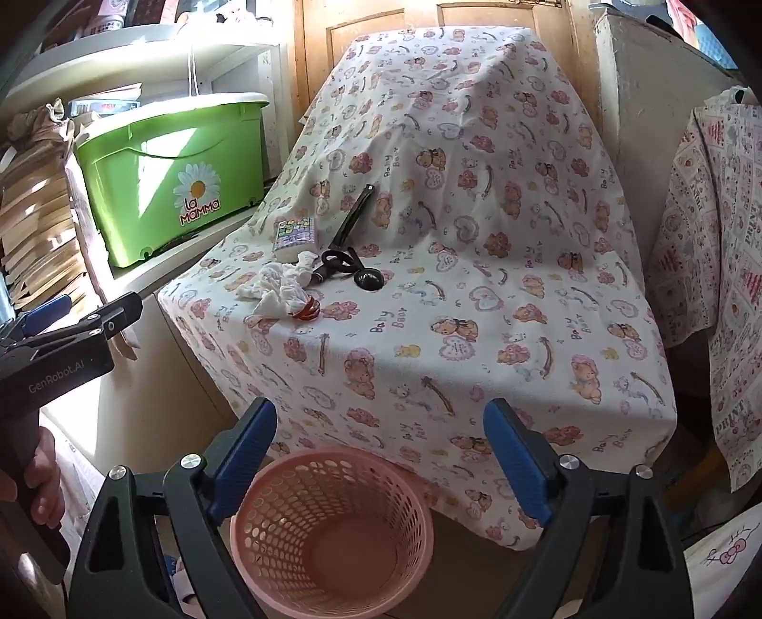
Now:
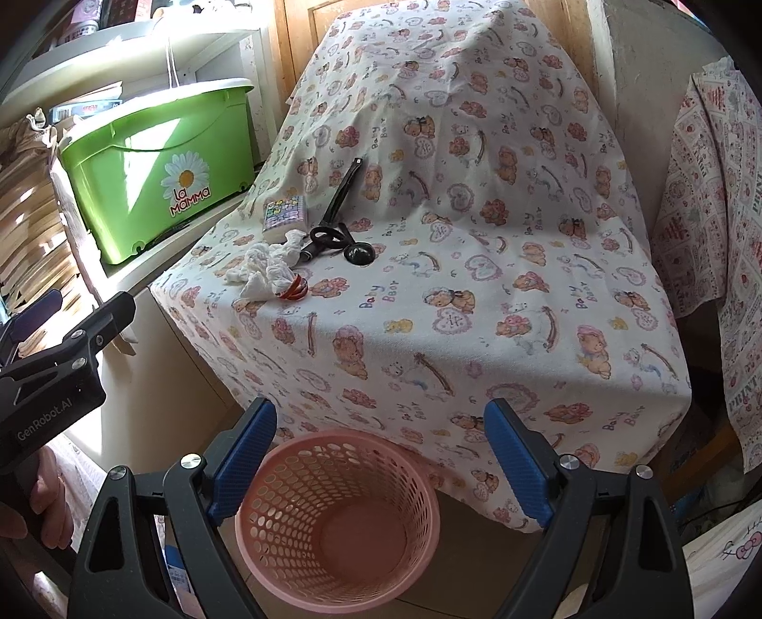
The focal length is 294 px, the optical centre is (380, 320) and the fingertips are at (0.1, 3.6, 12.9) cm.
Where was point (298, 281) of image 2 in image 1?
[311, 302]
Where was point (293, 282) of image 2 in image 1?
[306, 303]
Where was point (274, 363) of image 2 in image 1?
[280, 379]
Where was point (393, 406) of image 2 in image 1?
[395, 426]
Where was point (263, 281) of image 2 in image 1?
[276, 300]
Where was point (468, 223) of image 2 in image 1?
[472, 254]
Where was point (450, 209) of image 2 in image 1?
[456, 240]
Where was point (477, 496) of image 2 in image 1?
[470, 514]
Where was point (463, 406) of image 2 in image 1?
[463, 427]
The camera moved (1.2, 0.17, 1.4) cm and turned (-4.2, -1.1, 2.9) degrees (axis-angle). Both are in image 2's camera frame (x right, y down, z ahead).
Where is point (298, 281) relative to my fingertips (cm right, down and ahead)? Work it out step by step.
Same point in image 1: (311, 302)
Lens distortion: too large to triangulate
Depth ≈ 23.4 cm
Right of the camera ≈ -6.8 cm
Down from the camera ≈ -3.3 cm
From the fingertips = (right, down, depth) - fingertips = (-6.8, -3.3, 23.4) - (0.1, 3.6, 12.9) = (-6.9, -6.9, 10.5) cm
Would closing now pinch that exact spot? no
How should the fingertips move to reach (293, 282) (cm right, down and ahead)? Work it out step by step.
Same point in image 1: (306, 303)
Lens distortion: too large to triangulate
Depth ≈ 23.1 cm
Right of the camera ≈ -7.2 cm
Down from the camera ≈ -3.1 cm
From the fingertips = (right, down, depth) - fingertips = (-7.2, -3.1, 23.1) - (0.1, 3.6, 12.9) = (-7.3, -6.7, 10.2) cm
Would closing now pinch that exact spot? no
